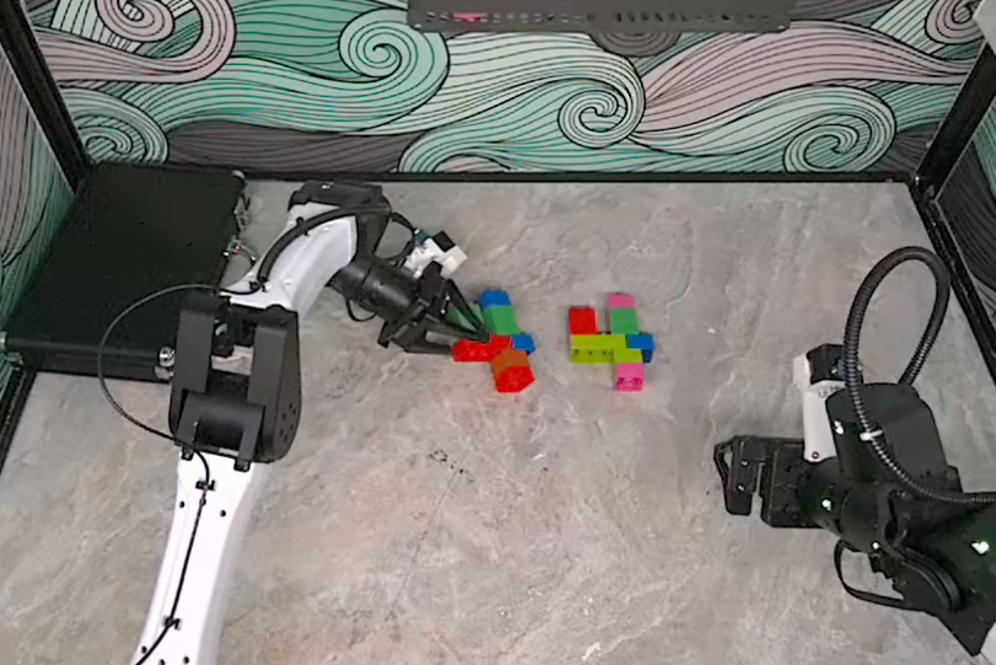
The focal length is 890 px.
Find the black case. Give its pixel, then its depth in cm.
(138, 248), 109.2 cm
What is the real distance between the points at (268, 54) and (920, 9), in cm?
80.5
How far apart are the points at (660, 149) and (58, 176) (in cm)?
83.5
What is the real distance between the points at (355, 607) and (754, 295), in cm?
60.2
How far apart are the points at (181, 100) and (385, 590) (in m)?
0.680
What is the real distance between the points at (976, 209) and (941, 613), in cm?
79.6
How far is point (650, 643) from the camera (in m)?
0.843
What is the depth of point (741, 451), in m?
0.720
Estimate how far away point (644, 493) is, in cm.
94.0
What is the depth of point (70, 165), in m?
1.225
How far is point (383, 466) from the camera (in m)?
0.959
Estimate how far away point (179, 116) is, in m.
1.198
